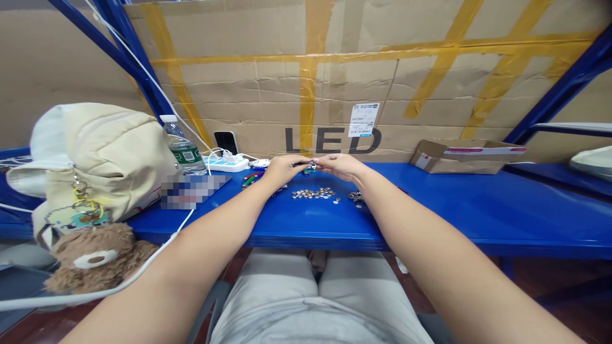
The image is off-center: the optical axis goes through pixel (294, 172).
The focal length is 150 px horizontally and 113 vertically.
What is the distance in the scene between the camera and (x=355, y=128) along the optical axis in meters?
0.502

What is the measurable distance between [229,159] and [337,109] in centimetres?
40.4

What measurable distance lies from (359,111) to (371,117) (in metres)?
0.050

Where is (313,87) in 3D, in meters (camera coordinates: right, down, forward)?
(0.055, -0.321, 0.430)

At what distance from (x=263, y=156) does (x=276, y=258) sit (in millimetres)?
444

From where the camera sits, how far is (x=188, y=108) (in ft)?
1.583

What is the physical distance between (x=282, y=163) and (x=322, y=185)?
0.498ft

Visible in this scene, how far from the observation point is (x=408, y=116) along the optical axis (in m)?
0.463

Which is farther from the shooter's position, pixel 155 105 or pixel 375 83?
pixel 155 105

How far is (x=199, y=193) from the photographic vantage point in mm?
487

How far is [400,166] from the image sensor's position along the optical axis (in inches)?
22.48

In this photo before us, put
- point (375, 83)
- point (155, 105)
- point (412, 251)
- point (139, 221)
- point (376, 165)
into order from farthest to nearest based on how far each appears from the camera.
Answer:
point (376, 165), point (155, 105), point (375, 83), point (139, 221), point (412, 251)

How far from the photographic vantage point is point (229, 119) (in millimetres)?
498

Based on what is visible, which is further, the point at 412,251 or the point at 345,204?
the point at 345,204

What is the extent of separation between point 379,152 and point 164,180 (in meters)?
0.676

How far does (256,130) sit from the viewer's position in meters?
0.526

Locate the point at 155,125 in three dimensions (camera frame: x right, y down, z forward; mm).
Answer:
(-312, -140, 339)

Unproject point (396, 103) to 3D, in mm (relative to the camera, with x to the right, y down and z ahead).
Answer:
(300, -267, 439)

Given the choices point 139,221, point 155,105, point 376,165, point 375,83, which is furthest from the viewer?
point 376,165

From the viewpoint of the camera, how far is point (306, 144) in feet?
1.790

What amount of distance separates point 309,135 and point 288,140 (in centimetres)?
7.9

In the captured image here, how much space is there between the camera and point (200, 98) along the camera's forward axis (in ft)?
1.502
